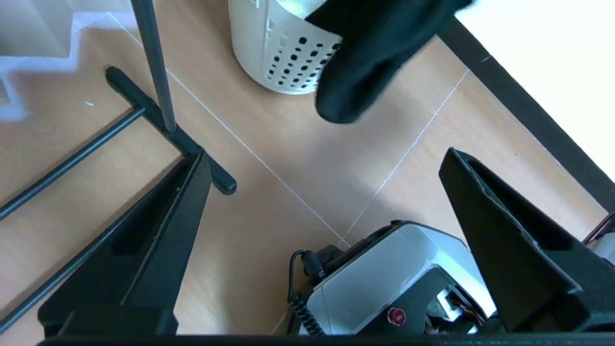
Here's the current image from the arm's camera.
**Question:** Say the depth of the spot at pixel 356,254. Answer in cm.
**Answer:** It's 58.9 cm away.

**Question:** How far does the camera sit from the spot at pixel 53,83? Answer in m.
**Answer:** The spot at pixel 53,83 sits about 0.733 m away.

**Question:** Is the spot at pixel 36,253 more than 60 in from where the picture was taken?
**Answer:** no

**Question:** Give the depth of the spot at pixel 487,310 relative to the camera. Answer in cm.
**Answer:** It's roughly 62.3 cm from the lens.

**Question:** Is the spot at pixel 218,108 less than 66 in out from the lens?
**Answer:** yes

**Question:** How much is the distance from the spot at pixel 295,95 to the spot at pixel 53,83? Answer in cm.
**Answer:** That's roughly 58.2 cm.

